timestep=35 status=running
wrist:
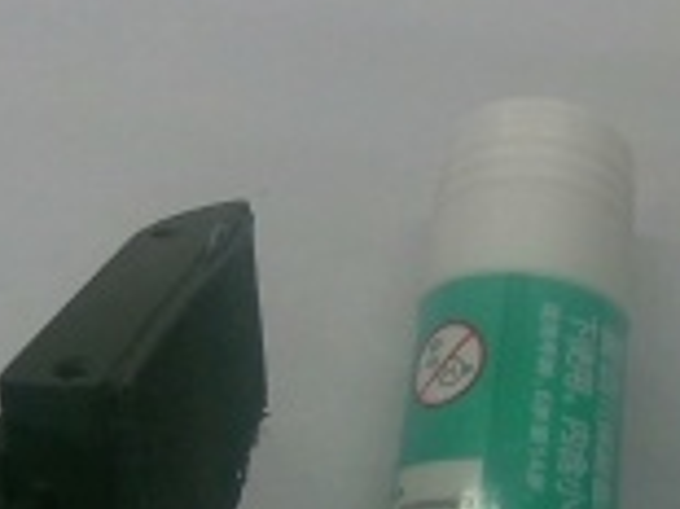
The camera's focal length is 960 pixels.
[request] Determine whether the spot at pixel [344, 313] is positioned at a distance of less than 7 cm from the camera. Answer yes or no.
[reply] no
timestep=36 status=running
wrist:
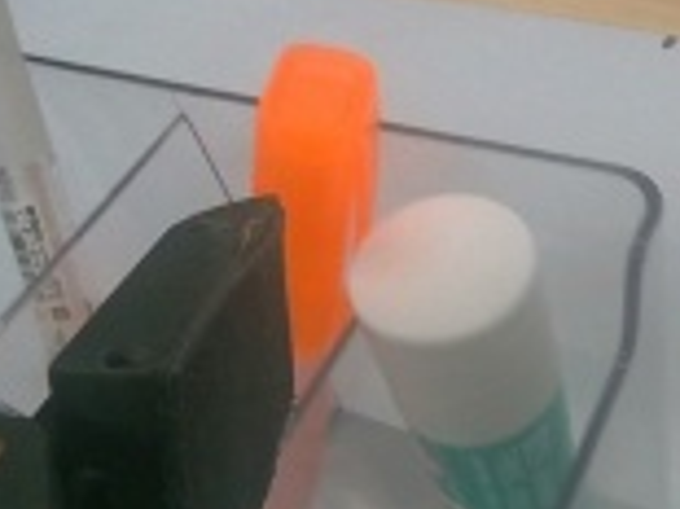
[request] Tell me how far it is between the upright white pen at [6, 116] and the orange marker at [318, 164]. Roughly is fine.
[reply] As the crow flies, the upright white pen at [6, 116] to the orange marker at [318, 164] is 7 cm.
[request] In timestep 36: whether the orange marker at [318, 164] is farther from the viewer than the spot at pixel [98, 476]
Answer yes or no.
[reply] yes
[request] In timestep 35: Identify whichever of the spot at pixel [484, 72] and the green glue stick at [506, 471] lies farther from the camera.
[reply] For the spot at pixel [484, 72] versus the green glue stick at [506, 471], the deeper object is the spot at pixel [484, 72].
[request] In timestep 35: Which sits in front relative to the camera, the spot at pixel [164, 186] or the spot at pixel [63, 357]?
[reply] Of the spot at pixel [63, 357] and the spot at pixel [164, 186], the one nearer the lens is the spot at pixel [63, 357].
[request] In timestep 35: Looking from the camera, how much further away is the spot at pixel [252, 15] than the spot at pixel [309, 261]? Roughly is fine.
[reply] How much farther the spot at pixel [252, 15] is than the spot at pixel [309, 261] from the camera: 3 cm.
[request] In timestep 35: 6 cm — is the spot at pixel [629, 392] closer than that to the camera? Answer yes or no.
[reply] no
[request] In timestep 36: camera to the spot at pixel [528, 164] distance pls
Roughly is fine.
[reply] The spot at pixel [528, 164] appears at a camera distance of 13 cm.
